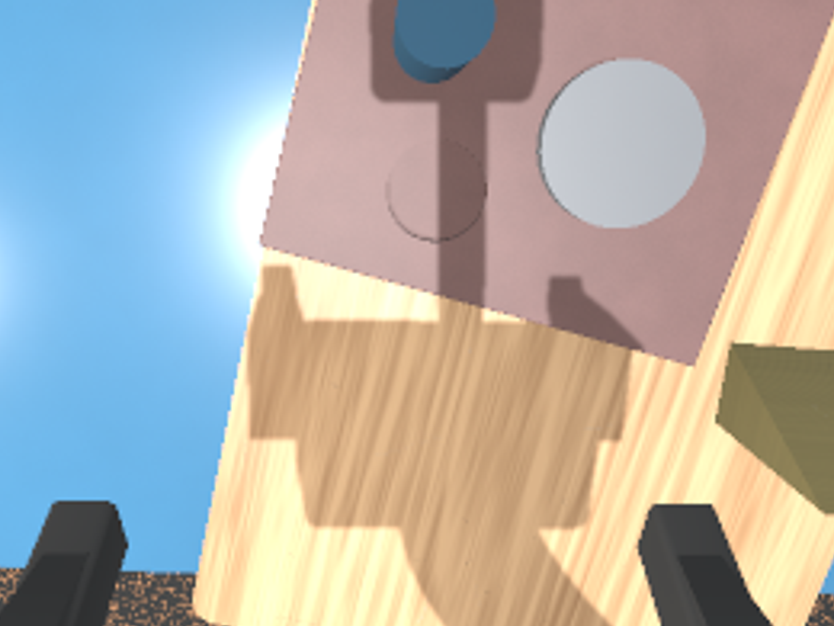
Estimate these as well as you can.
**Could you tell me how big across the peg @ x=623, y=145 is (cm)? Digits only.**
5

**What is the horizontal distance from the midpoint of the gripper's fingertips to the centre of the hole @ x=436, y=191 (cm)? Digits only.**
5

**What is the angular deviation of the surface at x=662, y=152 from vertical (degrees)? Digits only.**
90

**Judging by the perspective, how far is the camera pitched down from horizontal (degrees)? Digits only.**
78

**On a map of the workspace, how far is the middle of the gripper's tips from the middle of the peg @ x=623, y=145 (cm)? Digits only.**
9

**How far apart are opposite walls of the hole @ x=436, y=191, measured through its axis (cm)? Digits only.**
3

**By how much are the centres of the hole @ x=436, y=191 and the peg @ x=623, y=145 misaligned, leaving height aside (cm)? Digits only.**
6

